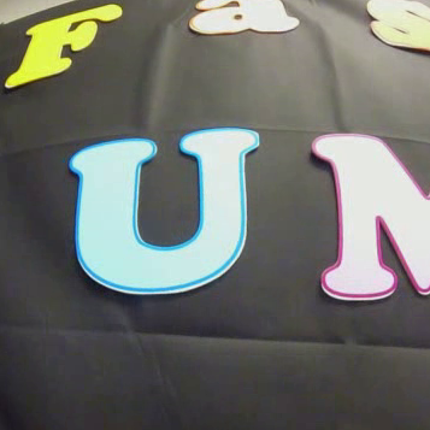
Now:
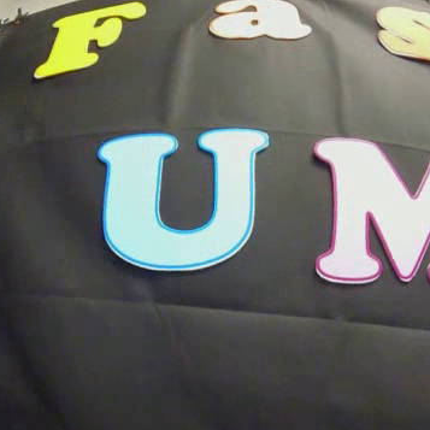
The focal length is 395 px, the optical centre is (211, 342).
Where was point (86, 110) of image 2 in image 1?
[58, 117]
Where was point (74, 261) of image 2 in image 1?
[46, 287]
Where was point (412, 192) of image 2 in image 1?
[425, 191]
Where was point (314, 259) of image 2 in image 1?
[319, 273]
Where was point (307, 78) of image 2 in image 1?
[299, 73]
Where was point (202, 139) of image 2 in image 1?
[185, 142]
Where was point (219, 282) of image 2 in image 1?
[209, 305]
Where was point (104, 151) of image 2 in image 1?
[76, 161]
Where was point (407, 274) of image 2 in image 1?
[426, 285]
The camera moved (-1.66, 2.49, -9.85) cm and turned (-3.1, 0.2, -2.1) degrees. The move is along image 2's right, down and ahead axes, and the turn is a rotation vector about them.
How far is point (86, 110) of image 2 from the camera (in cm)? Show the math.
In image 1: (58, 117)
Lens distortion: too large to triangulate
Estimated depth: about 71.4 cm
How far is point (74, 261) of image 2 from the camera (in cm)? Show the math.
In image 1: (46, 287)
Lens distortion: too large to triangulate
Estimated depth: about 74.2 cm
